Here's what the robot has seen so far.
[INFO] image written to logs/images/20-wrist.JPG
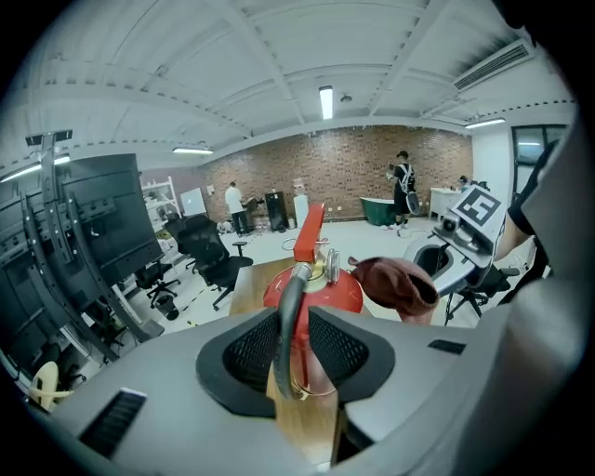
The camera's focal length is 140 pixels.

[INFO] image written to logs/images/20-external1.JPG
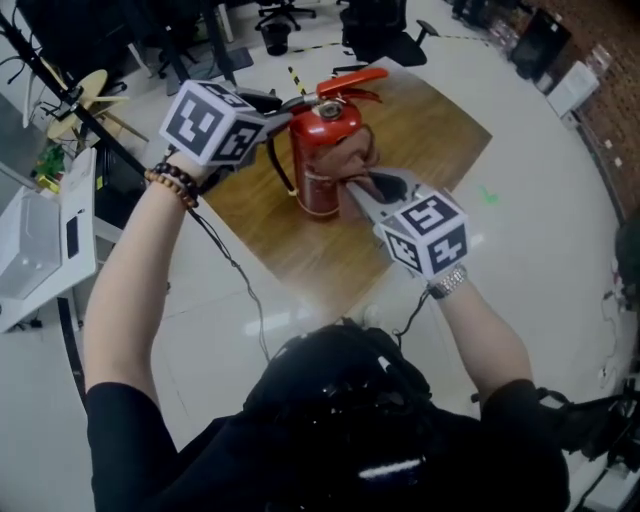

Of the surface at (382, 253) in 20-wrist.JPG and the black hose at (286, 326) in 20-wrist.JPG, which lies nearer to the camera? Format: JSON {"result": "black hose at (286, 326) in 20-wrist.JPG"}
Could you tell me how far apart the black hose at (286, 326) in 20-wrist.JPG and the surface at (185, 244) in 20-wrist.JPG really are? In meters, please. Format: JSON {"result_m": 1.74}
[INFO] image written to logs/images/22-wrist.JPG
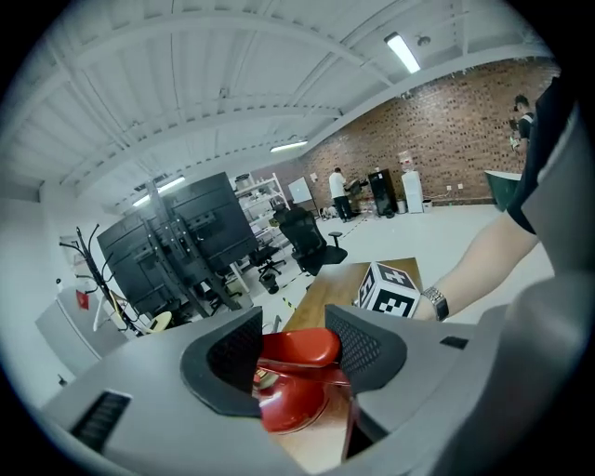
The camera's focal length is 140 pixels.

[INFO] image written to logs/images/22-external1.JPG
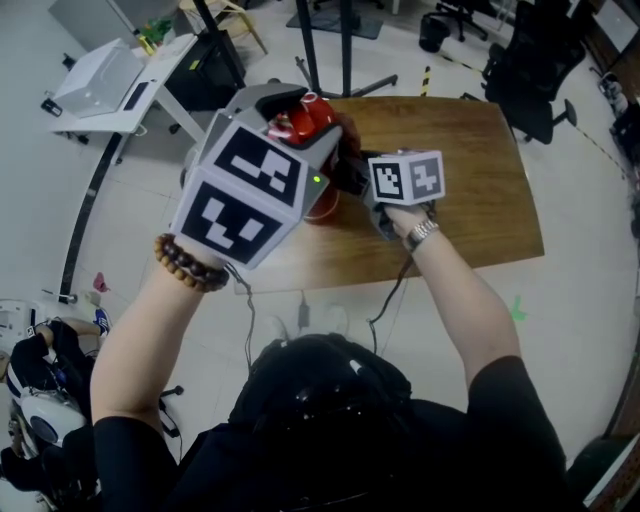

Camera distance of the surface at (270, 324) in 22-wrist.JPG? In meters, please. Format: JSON {"result_m": 1.50}
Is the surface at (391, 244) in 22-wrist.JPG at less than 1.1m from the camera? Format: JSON {"result": false}
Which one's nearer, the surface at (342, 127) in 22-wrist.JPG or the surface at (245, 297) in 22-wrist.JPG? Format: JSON {"result": "surface at (245, 297) in 22-wrist.JPG"}
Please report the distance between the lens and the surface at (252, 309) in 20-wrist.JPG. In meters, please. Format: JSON {"result_m": 0.59}
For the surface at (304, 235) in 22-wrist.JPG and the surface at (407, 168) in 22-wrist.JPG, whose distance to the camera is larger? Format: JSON {"result": "surface at (407, 168) in 22-wrist.JPG"}
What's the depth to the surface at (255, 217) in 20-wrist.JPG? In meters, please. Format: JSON {"result_m": 3.95}
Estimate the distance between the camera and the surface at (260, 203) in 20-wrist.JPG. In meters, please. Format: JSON {"result_m": 3.77}
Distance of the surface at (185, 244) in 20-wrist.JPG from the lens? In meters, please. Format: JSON {"result_m": 1.36}
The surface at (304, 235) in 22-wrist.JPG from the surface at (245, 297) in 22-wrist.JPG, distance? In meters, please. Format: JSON {"result_m": 1.06}
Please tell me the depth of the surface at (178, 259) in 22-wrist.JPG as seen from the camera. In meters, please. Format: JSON {"result_m": 0.82}
